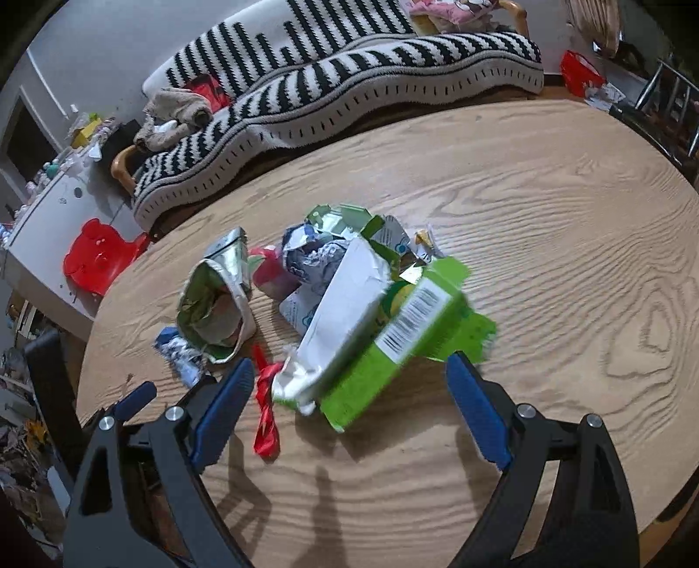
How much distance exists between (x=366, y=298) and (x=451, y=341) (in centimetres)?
4.6

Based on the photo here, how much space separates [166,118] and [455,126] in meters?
1.21

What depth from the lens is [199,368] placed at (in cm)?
19.3

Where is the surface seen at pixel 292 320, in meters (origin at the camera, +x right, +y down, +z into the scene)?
(-0.043, 0.026, 0.193)

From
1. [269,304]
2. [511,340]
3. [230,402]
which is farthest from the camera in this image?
[269,304]

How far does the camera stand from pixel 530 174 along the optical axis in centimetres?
21.4

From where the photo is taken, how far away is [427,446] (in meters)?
0.14

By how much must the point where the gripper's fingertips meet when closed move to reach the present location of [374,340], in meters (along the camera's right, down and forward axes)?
(0.010, -0.010, 0.002)

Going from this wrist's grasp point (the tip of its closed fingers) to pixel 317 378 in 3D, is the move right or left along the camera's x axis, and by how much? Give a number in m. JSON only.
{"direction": "left", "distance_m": 0.019}

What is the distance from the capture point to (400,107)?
660mm

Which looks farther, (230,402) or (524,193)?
(524,193)

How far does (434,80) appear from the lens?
58.9cm

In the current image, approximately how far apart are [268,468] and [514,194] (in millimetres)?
310

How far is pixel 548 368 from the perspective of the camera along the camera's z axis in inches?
5.15

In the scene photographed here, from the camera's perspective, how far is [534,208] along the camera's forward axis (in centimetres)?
19.3

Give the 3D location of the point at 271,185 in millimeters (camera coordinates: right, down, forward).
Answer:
(-115, -143, 350)

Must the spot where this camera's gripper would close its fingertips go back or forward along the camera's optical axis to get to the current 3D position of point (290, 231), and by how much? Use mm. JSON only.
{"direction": "forward", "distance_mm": 39}

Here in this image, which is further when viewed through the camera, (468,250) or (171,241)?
(171,241)

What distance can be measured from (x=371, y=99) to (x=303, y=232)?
693 mm

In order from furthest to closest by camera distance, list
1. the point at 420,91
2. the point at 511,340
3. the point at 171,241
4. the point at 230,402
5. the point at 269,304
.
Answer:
the point at 420,91 > the point at 171,241 > the point at 269,304 > the point at 511,340 > the point at 230,402

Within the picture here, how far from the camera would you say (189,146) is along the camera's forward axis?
690mm

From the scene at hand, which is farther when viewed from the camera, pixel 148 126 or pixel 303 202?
pixel 148 126

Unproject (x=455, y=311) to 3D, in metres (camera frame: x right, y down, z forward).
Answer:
(0.047, 0.012, 0.115)

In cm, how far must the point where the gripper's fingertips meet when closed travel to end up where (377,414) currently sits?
5.5

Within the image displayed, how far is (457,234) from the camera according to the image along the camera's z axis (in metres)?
0.21

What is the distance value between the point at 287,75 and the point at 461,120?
2.824ft

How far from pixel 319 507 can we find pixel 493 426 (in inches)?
5.31
